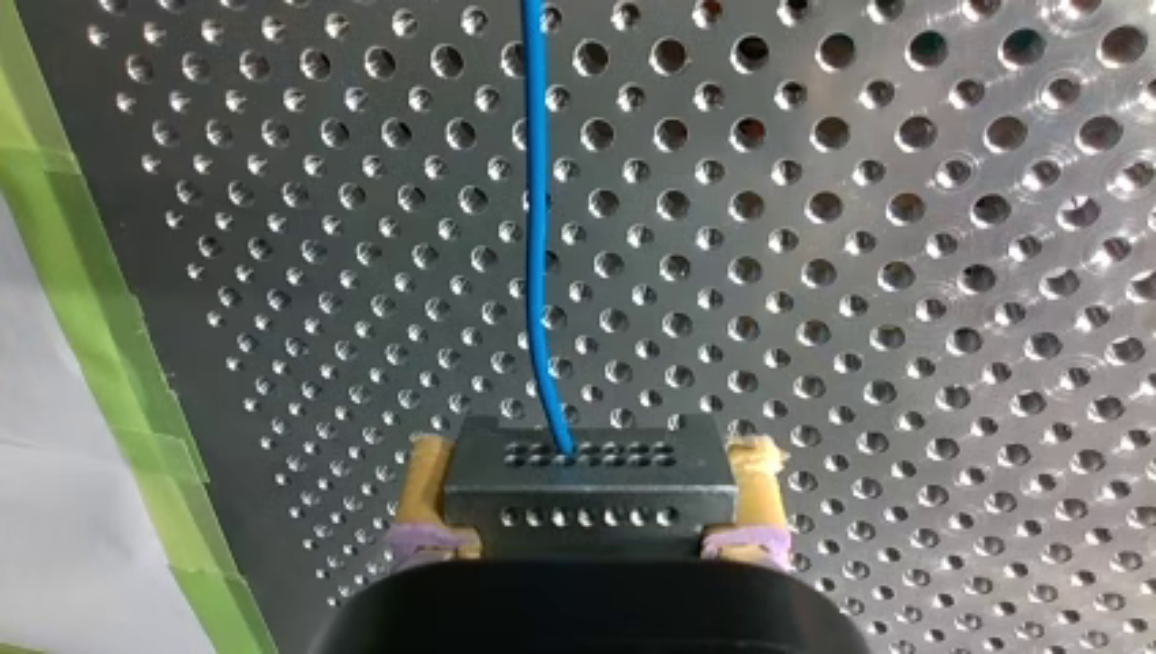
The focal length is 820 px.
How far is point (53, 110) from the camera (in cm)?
26.4
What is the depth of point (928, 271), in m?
0.221
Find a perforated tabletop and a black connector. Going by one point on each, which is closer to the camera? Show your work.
Perforated tabletop: pixel (887, 273), depth ≈ 22.7 cm
Black connector: pixel (601, 494), depth ≈ 11.5 cm
Compare the depths: 11.5 < 22.7
Closer: black connector
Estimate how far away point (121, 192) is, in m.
0.277
